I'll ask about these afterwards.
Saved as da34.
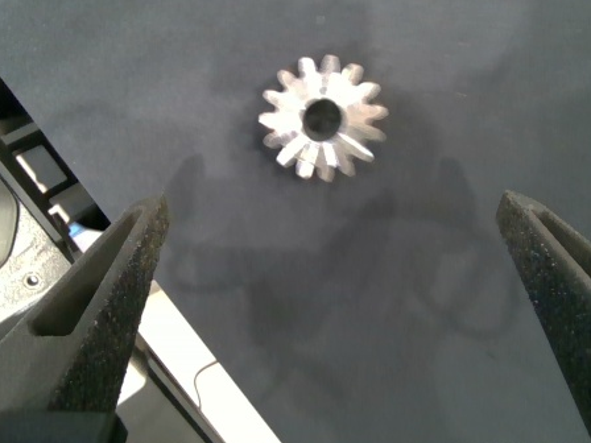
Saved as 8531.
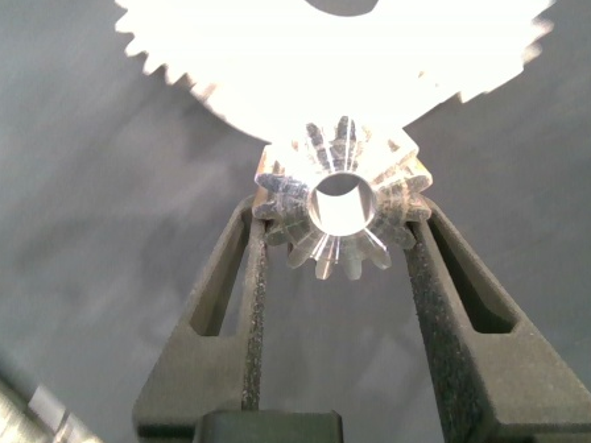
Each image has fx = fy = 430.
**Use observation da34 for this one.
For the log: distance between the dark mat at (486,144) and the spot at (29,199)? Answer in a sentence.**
The direct distance between the dark mat at (486,144) and the spot at (29,199) works out to 256 mm.

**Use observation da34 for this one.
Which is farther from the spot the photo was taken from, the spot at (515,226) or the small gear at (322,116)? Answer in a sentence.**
Comparing how far the spot at (515,226) and the small gear at (322,116) are from the camera, the farther is the small gear at (322,116).

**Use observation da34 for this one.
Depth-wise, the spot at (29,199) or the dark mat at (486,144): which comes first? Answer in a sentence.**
Comparing how far the spot at (29,199) and the dark mat at (486,144) are from the camera, the nearer is the dark mat at (486,144).

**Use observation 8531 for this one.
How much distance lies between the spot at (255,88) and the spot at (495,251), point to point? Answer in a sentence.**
The direct distance between the spot at (255,88) and the spot at (495,251) works out to 129 mm.

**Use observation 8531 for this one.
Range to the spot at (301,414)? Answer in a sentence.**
The distance from the camera to the spot at (301,414) comes out to 61 mm.

